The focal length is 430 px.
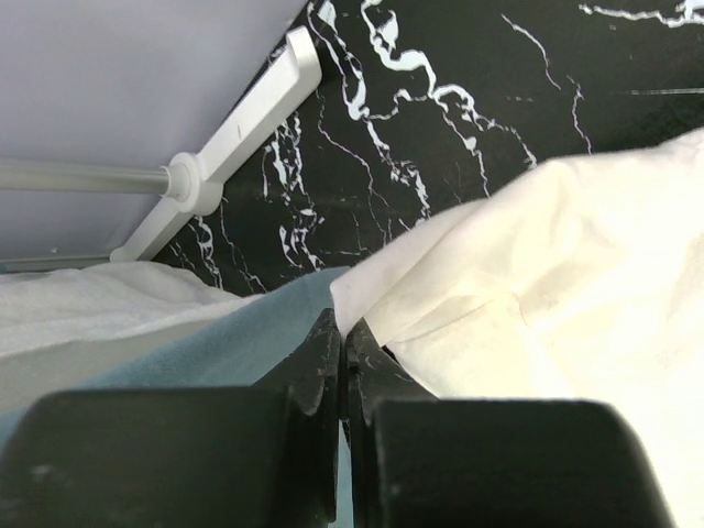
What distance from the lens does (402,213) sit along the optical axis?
0.277 m

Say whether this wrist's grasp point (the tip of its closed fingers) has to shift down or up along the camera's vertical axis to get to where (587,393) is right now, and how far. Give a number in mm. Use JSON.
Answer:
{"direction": "down", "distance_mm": 38}

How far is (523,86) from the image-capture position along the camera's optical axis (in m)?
0.224

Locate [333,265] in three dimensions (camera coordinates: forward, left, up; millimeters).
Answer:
(316, 15, 2)

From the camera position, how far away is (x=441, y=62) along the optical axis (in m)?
0.253

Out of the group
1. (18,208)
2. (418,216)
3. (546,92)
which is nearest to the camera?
(546,92)

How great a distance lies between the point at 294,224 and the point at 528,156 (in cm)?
18.4

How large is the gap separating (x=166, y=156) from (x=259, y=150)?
105 mm

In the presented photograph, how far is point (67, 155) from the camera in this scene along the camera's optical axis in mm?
348

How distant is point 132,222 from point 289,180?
24.0 cm

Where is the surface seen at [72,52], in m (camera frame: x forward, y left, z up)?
(0.278, 0.185, 0.142)

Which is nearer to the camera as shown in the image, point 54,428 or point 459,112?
point 54,428

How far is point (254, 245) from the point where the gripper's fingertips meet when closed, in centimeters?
24.5

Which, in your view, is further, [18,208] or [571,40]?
[18,208]

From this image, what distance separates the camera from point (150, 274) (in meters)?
0.412

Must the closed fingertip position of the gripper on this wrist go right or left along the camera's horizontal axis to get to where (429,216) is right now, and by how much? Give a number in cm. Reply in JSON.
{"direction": "right", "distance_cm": 4.9}

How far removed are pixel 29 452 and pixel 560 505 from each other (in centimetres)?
3.8

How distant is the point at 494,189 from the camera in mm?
237

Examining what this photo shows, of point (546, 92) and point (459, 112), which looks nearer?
point (546, 92)

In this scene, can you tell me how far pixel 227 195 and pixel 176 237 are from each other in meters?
0.102

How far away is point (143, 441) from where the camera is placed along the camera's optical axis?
3.1 centimetres

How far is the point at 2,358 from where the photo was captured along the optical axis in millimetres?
141

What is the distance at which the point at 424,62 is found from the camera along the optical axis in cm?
26.0

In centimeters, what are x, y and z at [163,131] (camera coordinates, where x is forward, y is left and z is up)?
(37.6, 16.8, 12.1)

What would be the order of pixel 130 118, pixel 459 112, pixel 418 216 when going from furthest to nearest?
1. pixel 130 118
2. pixel 418 216
3. pixel 459 112

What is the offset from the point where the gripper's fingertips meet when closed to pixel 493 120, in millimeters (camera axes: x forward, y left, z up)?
(85, -79, 100)

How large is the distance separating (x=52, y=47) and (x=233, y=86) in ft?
0.431
